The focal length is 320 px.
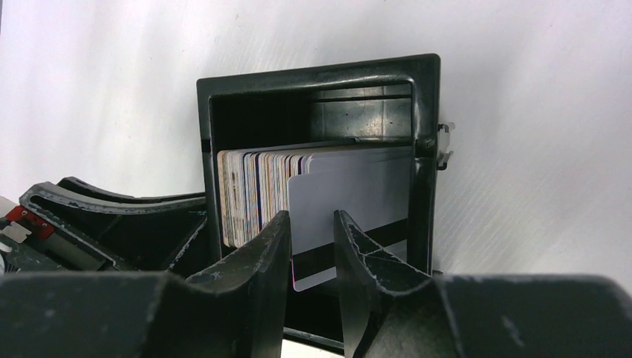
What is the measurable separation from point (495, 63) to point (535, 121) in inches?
1.47

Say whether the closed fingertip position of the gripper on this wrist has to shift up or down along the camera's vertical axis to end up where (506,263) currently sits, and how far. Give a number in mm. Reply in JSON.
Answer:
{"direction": "down", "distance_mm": 32}

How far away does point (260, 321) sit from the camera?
0.07 m

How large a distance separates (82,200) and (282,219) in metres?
0.12

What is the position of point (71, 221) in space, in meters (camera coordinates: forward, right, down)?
(0.167, -0.127, 0.022)

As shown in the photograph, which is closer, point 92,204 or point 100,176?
point 92,204

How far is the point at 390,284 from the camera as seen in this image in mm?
70

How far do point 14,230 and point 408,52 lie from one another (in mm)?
225

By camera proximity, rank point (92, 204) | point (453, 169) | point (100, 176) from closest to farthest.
point (92, 204)
point (453, 169)
point (100, 176)

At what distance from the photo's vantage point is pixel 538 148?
0.561 ft

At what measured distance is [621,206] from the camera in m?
0.16

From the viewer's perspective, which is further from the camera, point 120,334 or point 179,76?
point 179,76

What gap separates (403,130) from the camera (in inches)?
7.83

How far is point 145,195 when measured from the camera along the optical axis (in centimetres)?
31.9

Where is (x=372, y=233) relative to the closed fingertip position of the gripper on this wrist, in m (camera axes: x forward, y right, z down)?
(0.012, 0.031, 0.010)

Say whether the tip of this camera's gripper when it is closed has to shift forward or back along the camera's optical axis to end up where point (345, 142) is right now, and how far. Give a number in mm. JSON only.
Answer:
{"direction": "forward", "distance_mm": 57}

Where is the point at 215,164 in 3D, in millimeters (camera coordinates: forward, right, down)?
(169, -52, -8)

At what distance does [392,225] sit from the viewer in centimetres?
16.9

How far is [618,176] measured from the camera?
0.522 ft

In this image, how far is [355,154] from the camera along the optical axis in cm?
15.3

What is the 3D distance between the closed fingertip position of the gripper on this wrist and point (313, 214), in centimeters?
0.8

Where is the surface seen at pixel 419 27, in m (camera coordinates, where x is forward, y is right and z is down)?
(0.185, 0.061, -0.088)

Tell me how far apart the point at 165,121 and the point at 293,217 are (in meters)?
0.21

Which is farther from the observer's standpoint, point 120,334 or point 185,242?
point 185,242

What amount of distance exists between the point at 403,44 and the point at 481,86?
5.1 cm

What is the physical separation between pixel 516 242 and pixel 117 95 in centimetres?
35.3

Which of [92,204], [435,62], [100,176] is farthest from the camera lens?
[100,176]
